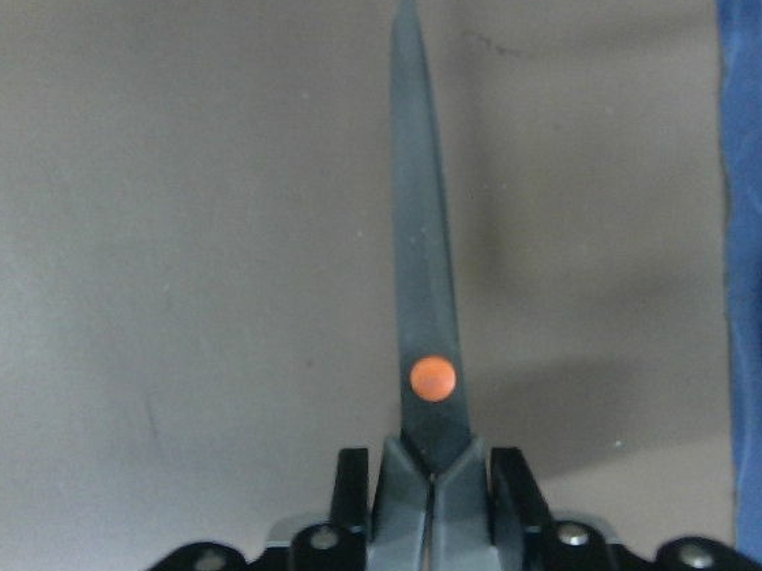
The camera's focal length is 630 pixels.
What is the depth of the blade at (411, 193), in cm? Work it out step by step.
Actual size ≈ 10.2 cm
Edges: (394, 29), (440, 472)
Size in pixels = sqrt((440 - 394)^2 + (472 - 29)^2) = 445 px
Distance from the camera = focal length * actual size / size in pixels = 630 * 10.2 / 445 = 14.4 cm
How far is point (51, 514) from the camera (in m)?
0.175
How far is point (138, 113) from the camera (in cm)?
15.0
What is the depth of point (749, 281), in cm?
15.5
